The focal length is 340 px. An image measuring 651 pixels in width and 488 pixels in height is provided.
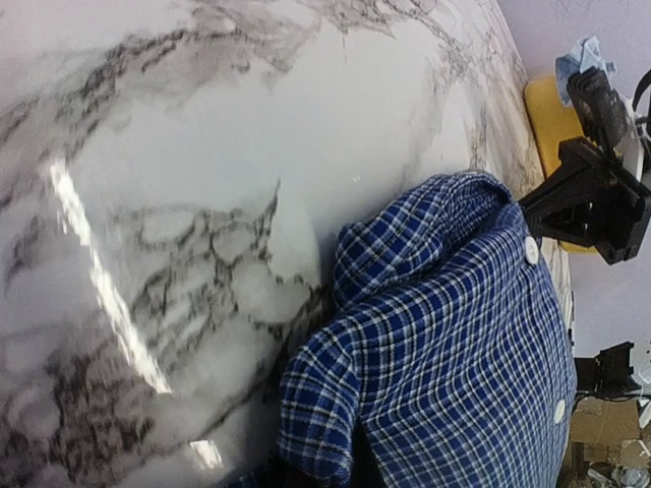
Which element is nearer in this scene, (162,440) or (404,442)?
(162,440)

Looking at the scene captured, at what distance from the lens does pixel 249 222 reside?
0.292 feet

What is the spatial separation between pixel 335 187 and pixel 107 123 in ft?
0.238

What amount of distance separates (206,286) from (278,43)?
81 mm

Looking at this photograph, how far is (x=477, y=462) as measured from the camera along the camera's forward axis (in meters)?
0.102

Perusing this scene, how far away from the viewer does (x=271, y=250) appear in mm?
93

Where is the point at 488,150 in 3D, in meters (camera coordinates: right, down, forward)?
(0.119, -0.076, 0.236)

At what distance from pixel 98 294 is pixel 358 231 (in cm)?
7.4

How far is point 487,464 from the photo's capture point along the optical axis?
0.104 meters

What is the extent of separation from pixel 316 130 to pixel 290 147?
0.014 metres

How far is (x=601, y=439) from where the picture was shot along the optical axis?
1777 millimetres

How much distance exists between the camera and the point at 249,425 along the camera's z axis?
0.083 m

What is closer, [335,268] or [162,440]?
[162,440]

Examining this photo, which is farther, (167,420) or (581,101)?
(581,101)

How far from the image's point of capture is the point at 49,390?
50 mm

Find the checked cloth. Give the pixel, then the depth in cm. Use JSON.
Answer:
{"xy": [458, 346], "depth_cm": 10.3}

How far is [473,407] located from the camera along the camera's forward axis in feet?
0.352

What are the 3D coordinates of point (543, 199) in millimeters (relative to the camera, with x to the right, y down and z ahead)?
(161, -39, 225)
